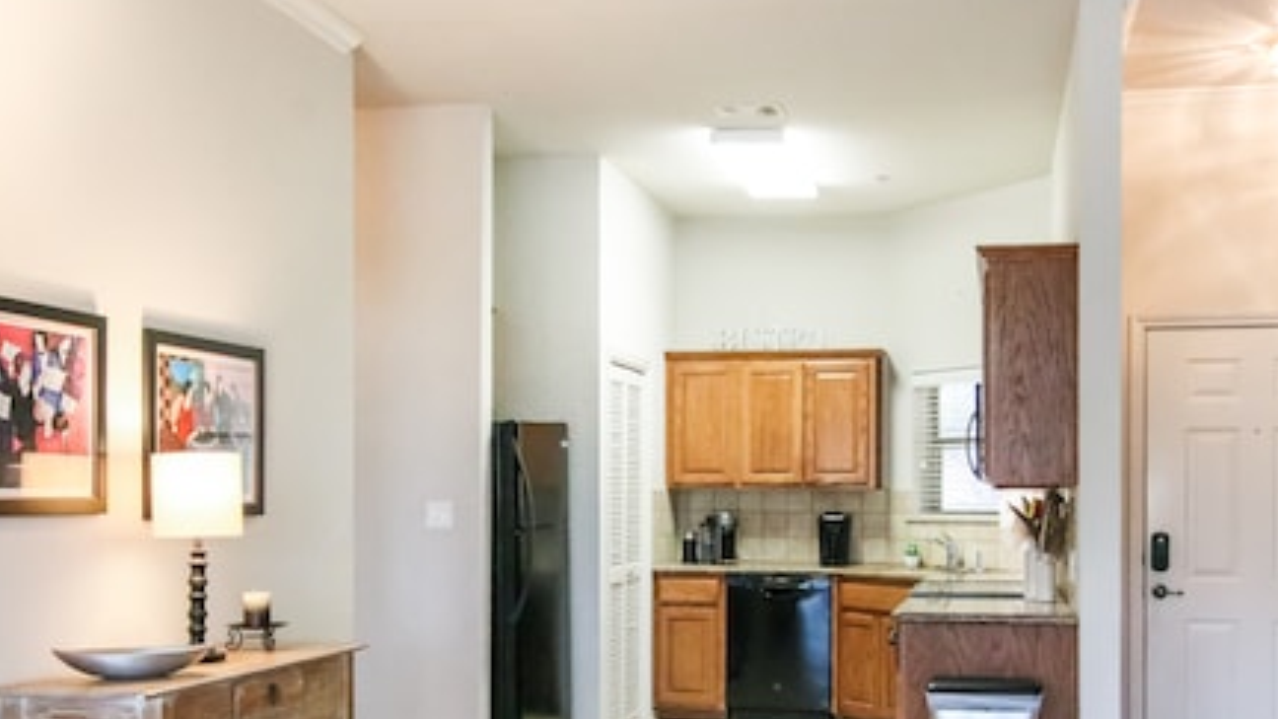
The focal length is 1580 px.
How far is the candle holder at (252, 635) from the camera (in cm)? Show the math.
Opposite edges: (228, 625), (284, 626)
Actual size ≈ 15.1 cm
Apparent size = √((284 − 228)² + (626 − 625)²) = 56 px
Distance = focal length × actual size / apparent size = 1580 × 15.1 / 56 = 426.0 cm
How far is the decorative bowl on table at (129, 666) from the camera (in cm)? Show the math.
Opposite edges: (52, 654), (206, 650)
Actual size ≈ 35.3 cm
Apparent size = √((206 − 52)² + (654 − 650)²) = 154 px
Distance = focal length × actual size / apparent size = 1580 × 35.3 / 154 = 362.2 cm
